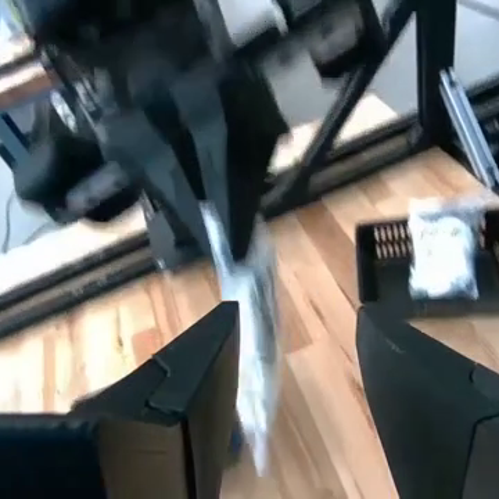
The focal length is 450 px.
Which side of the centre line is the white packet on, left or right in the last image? right
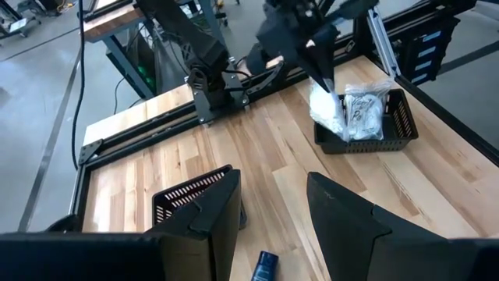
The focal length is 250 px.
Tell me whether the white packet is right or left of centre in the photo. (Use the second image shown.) right
